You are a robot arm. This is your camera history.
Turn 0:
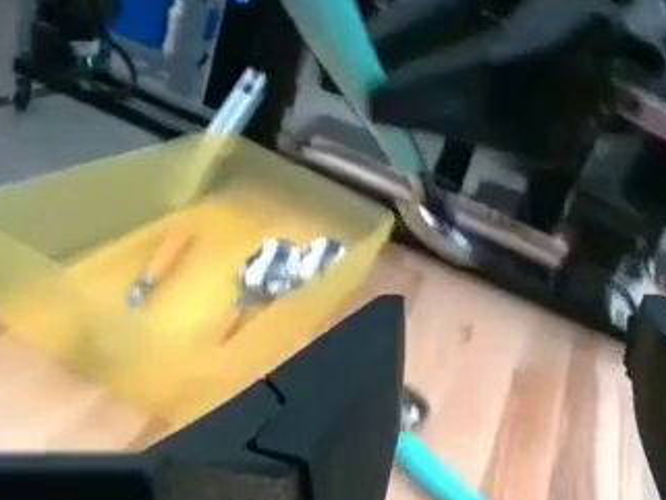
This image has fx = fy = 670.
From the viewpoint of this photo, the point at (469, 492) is 15.9 inches away.
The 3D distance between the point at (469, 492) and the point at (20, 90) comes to 105.2 inches.
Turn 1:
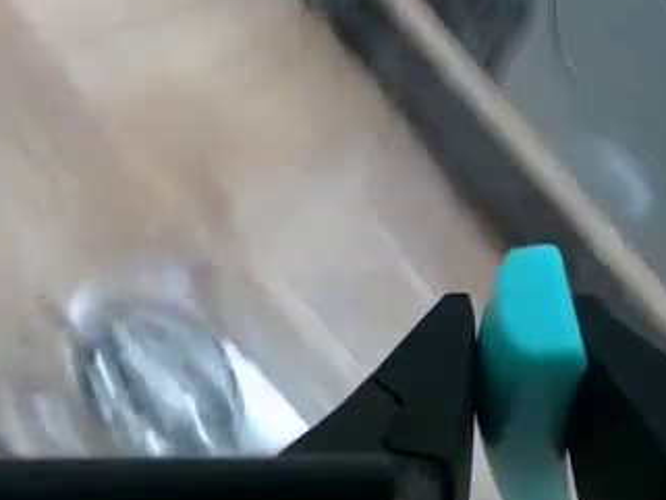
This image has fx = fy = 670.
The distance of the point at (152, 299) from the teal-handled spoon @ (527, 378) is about 6.8 inches.
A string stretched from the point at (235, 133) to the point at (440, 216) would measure 3.3 inches.
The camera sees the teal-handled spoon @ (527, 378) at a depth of 3.1 inches.
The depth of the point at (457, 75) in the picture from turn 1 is 10.4 inches.
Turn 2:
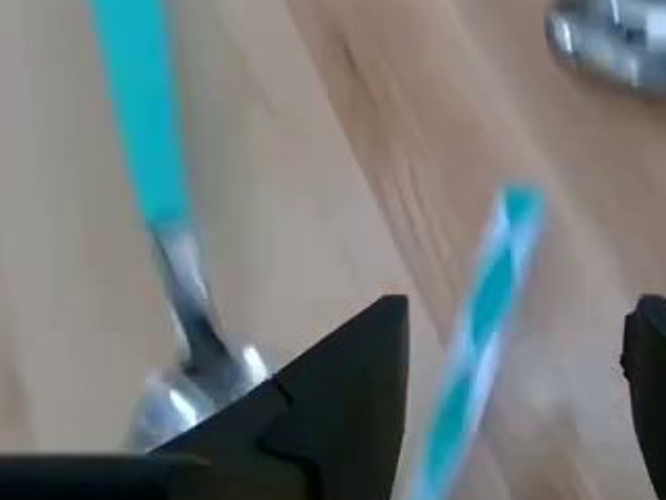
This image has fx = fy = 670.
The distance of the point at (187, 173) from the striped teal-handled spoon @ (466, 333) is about 3.4 inches.
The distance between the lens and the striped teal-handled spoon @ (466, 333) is 5.9 inches.
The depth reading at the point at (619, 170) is 6.5 inches.
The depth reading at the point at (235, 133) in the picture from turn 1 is 10.2 inches.
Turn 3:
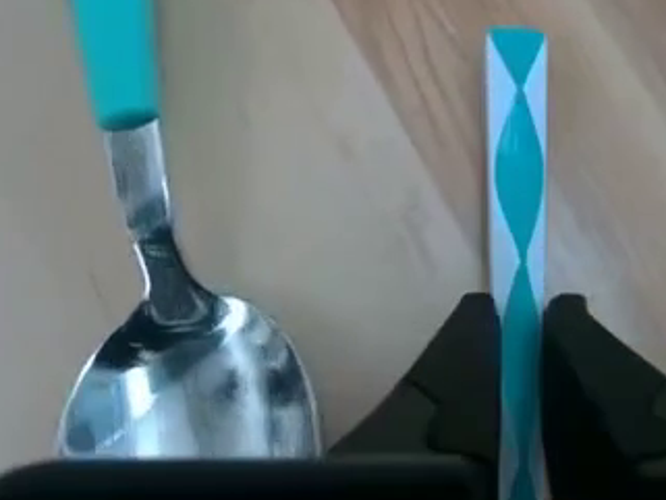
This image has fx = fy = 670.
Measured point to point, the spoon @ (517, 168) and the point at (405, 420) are 2.2 inches apart.
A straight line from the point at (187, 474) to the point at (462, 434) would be 1.3 inches long.
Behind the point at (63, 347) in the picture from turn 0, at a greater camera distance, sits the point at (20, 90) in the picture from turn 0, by 88.5 inches.
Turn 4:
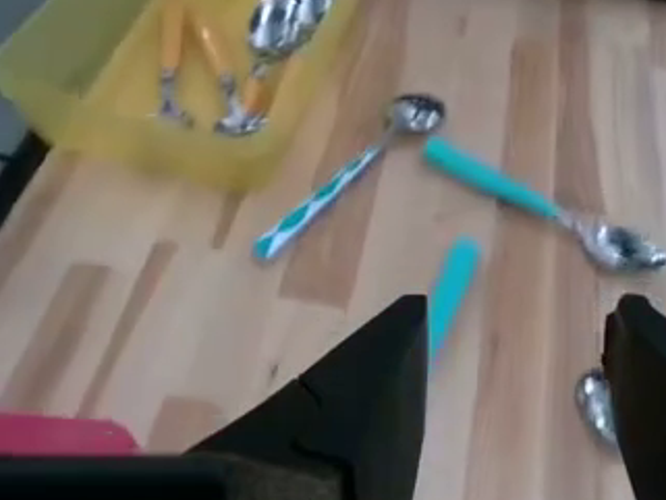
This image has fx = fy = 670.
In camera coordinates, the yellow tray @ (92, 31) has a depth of 21.2 inches.
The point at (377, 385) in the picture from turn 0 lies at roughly 3.4 inches from the camera.
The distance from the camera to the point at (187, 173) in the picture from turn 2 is 7.3 inches.
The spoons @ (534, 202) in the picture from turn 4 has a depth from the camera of 18.7 inches.
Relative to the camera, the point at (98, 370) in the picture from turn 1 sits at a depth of 8.9 inches.
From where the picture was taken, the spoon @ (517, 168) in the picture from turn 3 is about 4.2 inches away.
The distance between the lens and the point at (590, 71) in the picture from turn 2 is 6.9 inches.
